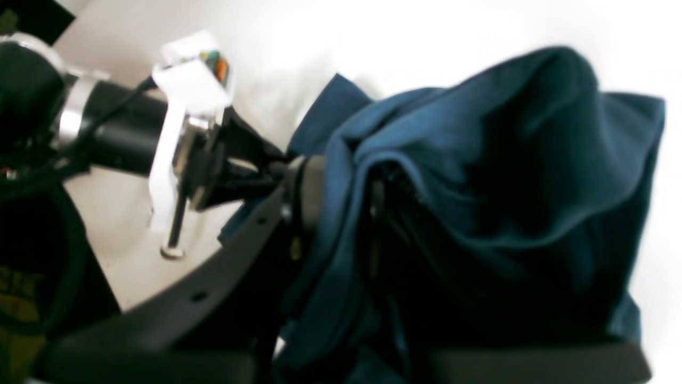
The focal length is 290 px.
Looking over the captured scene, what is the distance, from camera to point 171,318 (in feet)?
0.17

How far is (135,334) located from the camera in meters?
0.05

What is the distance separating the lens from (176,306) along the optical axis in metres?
0.06
